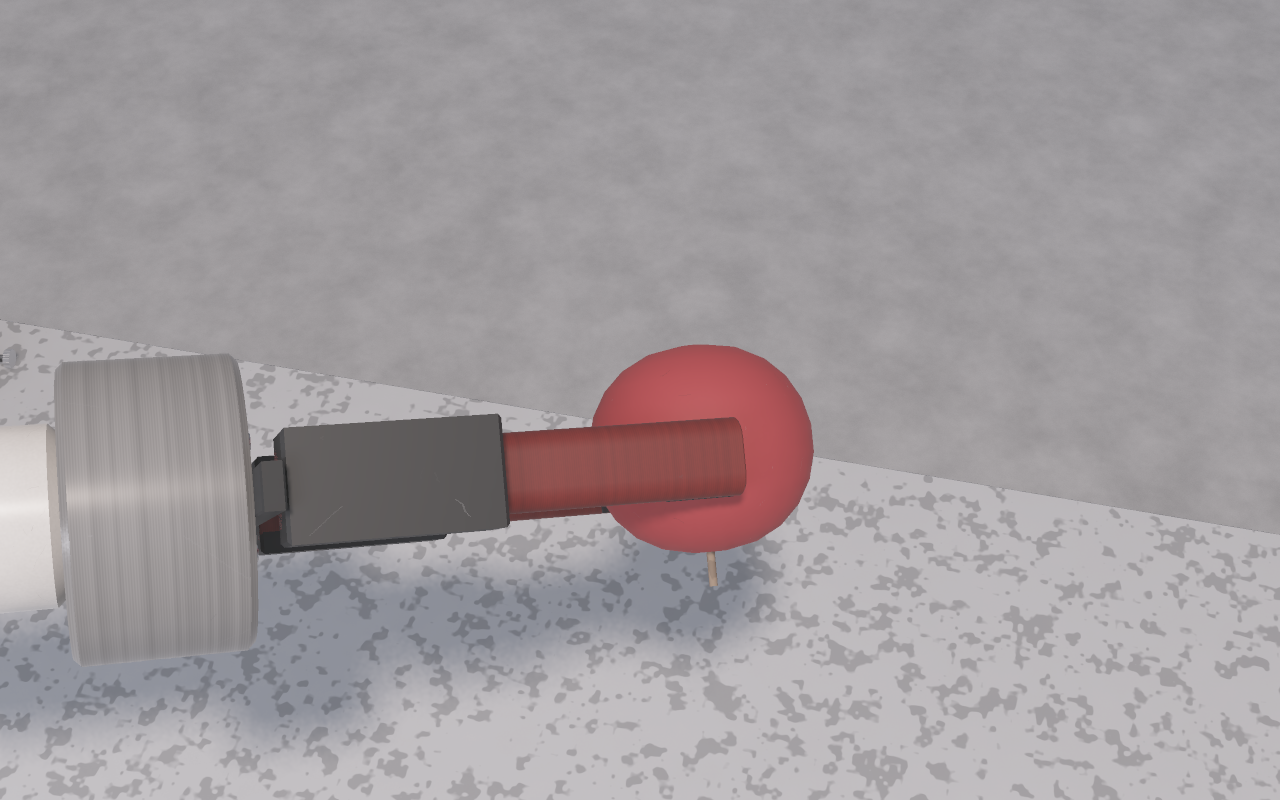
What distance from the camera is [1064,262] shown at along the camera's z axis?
1.84m

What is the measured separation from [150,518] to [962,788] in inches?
15.91

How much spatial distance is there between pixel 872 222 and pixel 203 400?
59.11 inches

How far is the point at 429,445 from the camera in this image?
43.5 centimetres

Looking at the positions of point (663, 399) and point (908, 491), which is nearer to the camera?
point (663, 399)

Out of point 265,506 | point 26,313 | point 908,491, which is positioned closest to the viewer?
point 265,506

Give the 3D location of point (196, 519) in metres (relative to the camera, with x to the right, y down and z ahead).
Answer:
(-0.111, 0.030, 0.434)

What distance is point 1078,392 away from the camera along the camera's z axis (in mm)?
1719

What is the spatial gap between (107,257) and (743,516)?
150.5 centimetres

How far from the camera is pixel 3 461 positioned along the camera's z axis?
44.1 cm

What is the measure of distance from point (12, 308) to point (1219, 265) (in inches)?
50.11

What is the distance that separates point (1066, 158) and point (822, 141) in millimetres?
276

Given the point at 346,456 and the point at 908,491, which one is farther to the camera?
the point at 908,491

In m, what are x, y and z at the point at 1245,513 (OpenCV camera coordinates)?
(0.565, 0.106, 1.616)

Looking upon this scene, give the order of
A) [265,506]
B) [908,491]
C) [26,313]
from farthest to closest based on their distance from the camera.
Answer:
[26,313], [908,491], [265,506]

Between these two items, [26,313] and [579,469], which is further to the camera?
[26,313]

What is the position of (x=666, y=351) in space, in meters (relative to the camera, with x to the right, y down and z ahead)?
(0.008, -0.014, 0.506)

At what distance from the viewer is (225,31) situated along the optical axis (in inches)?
83.79

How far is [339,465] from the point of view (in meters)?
0.43

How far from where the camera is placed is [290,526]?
1.388ft

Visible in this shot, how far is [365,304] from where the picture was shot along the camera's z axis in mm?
1808

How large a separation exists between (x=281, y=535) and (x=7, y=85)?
1.80 meters

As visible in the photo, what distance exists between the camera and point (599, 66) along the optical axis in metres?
2.08
